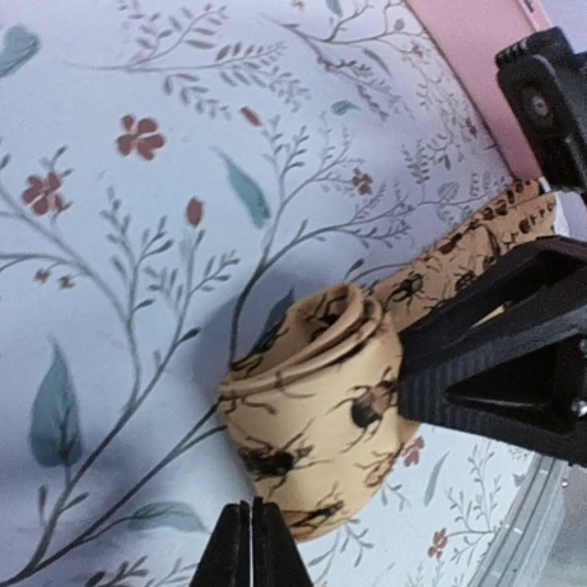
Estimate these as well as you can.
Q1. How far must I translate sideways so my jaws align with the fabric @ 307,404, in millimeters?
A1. 14 millimeters to the right.

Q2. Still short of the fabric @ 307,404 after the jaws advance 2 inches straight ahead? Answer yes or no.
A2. No.

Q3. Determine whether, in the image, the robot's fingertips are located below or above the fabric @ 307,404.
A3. Below.

